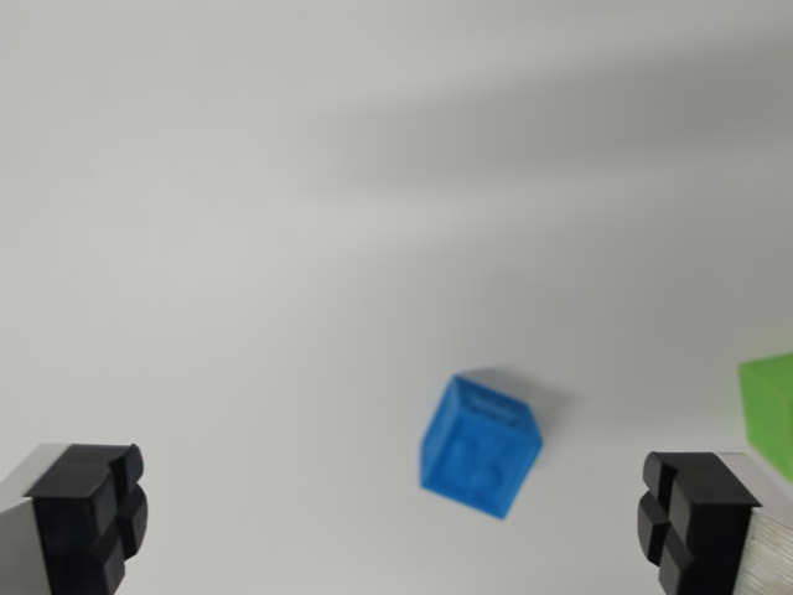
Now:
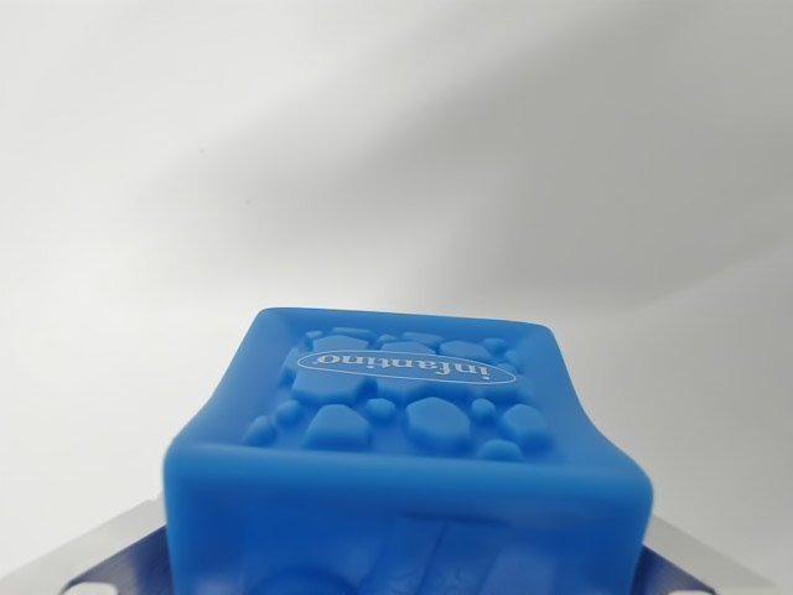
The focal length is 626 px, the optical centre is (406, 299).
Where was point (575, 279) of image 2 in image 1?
[567, 430]
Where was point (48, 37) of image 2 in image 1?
[363, 248]
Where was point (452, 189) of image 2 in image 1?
[523, 370]
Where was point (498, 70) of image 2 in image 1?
[562, 327]
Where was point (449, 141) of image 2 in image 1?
[529, 349]
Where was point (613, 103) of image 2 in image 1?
[609, 357]
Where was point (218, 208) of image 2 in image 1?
[409, 344]
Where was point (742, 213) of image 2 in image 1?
[653, 424]
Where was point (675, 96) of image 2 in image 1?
[638, 363]
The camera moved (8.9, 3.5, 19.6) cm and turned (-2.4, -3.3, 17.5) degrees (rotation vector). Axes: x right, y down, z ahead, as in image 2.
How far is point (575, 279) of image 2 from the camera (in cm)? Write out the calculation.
In image 1: (567, 430)
Lens distortion: small
Without the rotation = (567, 430) rotated by (2.4, 3.3, -17.5) degrees = (633, 345)
Shift in y = 345 - 279 = 66 px
Pixels from centre = 345 - 299 = 46 px
Depth = (focal length × move down - pixels from centre × move ahead) / shift = (626 × 3.5 - 46 × 19.6) / 66 = (2191 - 901.6) / 66 = 1289.4 / 66 = 19.5 cm
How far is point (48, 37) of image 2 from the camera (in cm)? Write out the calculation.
In image 1: (363, 248)
Lens distortion: small
Without the rotation = (363, 248) rotated by (2.4, 3.3, -17.5) degrees = (381, 232)
Shift in x = 381 - 48 = 333 px
Pixels from centre = 381 - 406 = -25 px
Depth = (focal length × move right - pixels from centre × move ahead) / shift = (626 × 8.9 - (-25) × 19.6) / 333 = (5571.4 - (-490)) / 333 = 6061.4 / 333 = 18.2 cm
